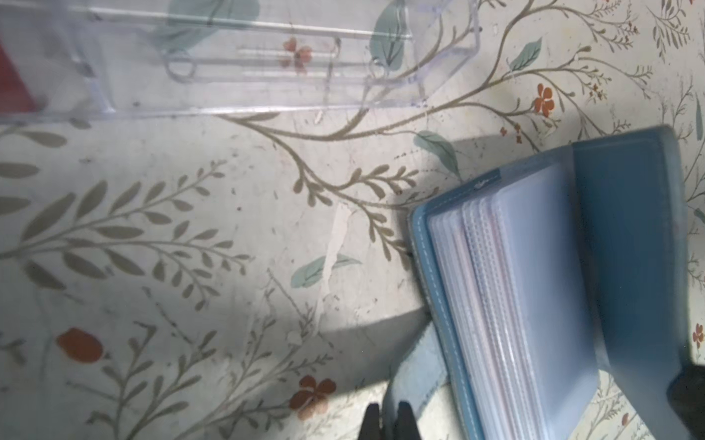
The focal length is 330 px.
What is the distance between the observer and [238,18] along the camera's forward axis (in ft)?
0.34

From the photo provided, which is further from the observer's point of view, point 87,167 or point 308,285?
point 308,285

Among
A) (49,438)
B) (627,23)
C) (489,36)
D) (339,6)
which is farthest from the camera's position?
(627,23)

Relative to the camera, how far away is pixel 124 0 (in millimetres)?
93

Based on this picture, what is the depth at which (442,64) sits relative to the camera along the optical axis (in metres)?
0.14

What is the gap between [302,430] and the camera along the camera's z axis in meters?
0.11

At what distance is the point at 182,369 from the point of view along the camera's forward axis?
0.10m

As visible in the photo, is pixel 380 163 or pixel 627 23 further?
pixel 627 23

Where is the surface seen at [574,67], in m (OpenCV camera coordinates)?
(0.122, -0.077, 0.173)

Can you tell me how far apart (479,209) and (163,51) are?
99 millimetres

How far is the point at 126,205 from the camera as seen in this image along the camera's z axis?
0.09 meters

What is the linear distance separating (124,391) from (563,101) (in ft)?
0.69

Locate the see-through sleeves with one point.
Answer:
[518, 314]

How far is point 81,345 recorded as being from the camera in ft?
0.29

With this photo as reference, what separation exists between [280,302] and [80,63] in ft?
0.25

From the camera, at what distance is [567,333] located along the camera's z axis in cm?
11.7

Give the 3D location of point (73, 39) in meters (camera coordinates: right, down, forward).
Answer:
(-0.065, -0.040, 0.089)

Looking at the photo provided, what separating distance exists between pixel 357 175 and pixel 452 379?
0.08 metres
